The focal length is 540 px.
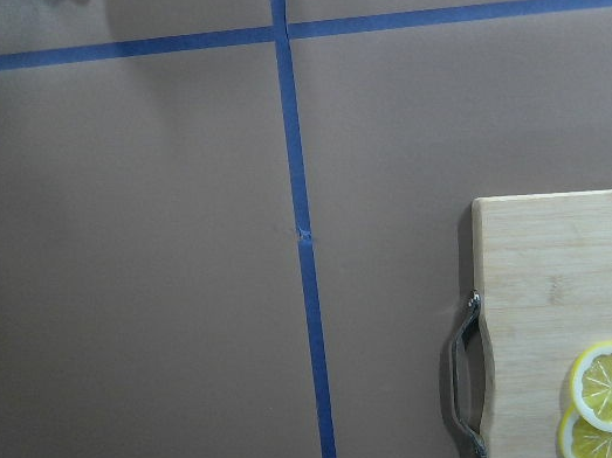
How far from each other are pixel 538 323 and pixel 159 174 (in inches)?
10.68

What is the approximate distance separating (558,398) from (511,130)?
0.602 feet

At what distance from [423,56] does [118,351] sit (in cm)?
28.7

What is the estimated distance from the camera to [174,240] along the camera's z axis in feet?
1.216

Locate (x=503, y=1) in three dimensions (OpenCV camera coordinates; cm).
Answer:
(13.2, -15.2, 36.2)

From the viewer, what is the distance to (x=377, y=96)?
36.6 cm

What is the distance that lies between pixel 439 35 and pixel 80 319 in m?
0.309

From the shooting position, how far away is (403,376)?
0.373m

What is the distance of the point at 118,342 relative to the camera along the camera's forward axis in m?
0.374

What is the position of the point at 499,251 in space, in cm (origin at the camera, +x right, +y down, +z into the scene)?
(12.7, 1.5, 35.5)

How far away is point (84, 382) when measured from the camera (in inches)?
14.78

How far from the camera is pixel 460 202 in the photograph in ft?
1.208

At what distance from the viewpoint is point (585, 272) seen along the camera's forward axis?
0.354 meters

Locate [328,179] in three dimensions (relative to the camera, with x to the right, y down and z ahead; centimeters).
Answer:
(1.5, -3.4, 36.8)

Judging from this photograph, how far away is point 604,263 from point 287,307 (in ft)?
0.699

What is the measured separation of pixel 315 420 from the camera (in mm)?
375

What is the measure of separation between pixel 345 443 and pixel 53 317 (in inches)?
8.61

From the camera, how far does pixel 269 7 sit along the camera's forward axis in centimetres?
36.4
